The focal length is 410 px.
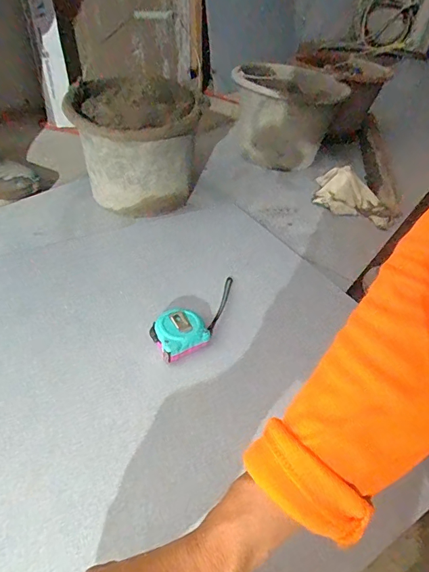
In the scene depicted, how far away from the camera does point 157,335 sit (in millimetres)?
522

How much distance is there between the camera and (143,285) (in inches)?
26.31

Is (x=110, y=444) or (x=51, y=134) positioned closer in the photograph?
(x=110, y=444)

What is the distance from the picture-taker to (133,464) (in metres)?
0.419

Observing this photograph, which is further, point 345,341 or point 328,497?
point 345,341

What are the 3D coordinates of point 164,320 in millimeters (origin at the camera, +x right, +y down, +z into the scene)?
(-65, 44, 529)

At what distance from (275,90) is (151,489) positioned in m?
0.875

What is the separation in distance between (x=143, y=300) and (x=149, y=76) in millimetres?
1120

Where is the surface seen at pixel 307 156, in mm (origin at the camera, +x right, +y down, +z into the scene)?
(242, -337, 1069)

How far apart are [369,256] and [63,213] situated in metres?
0.597

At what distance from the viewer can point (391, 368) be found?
0.265 meters

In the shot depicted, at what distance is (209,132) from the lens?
1226 mm

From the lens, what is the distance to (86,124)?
0.668 metres

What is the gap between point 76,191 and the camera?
2.941 feet

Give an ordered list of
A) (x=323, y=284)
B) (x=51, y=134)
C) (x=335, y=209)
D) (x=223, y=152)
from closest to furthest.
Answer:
1. (x=323, y=284)
2. (x=335, y=209)
3. (x=223, y=152)
4. (x=51, y=134)

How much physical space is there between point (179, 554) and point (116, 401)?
9.37 inches

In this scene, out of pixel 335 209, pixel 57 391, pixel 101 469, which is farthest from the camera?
pixel 335 209

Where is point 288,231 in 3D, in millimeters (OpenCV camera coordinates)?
(151, -111, 839)

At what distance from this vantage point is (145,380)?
49.7 cm

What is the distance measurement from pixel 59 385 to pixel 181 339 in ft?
0.513

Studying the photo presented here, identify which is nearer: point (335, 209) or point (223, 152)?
point (335, 209)

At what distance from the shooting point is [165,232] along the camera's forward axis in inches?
30.63

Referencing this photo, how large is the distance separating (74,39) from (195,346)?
1023mm
